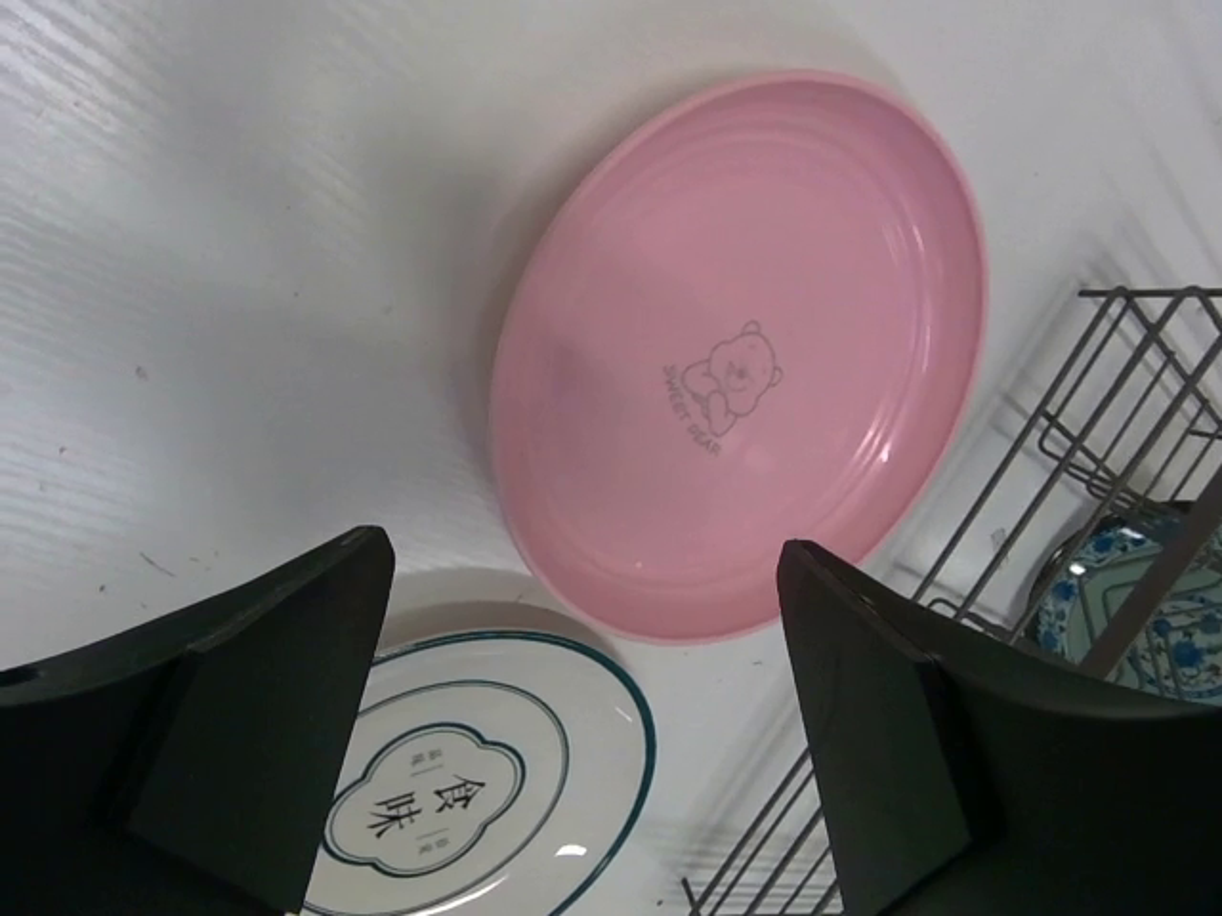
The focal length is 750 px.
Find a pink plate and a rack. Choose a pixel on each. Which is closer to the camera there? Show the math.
Pink plate: pixel (736, 357), depth ≈ 26.6 cm
Rack: pixel (1104, 353), depth ≈ 37.7 cm
Comparison: 26.6 < 37.7
Answer: pink plate
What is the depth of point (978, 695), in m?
0.071
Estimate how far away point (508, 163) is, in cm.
21.0
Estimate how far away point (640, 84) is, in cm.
21.7
